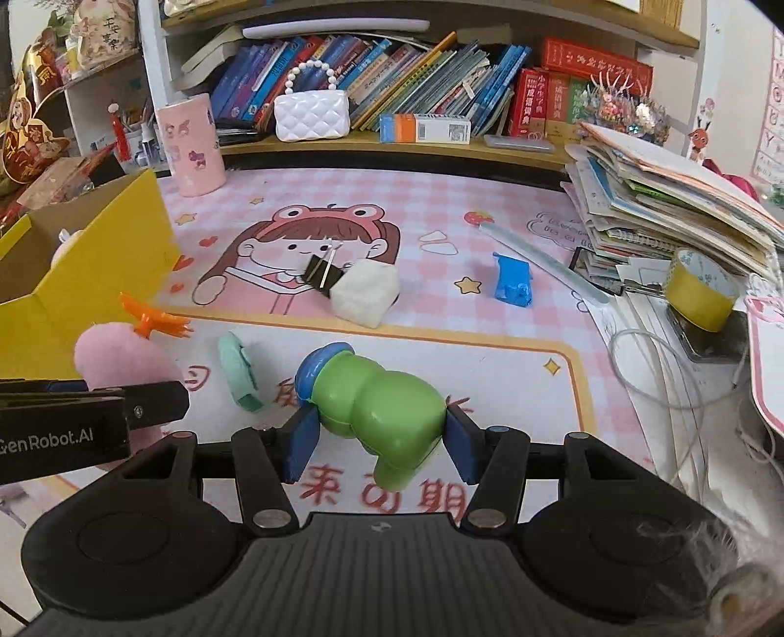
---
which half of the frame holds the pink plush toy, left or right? left
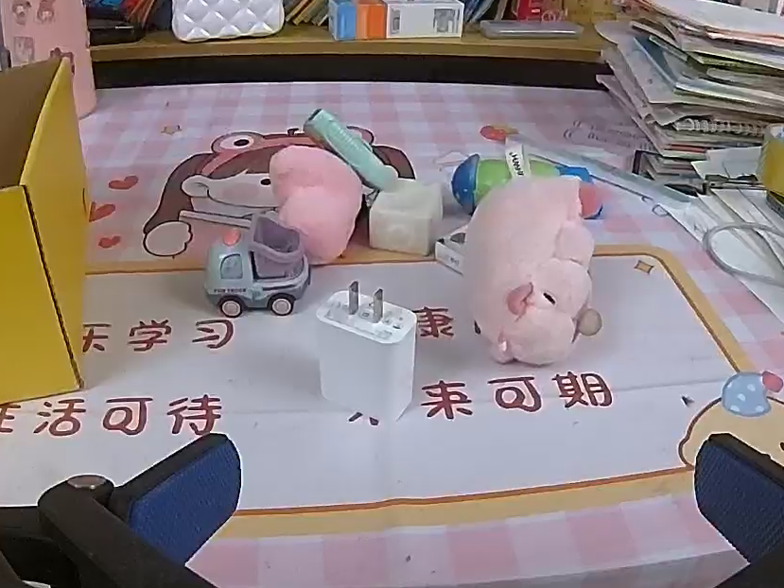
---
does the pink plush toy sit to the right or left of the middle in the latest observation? right
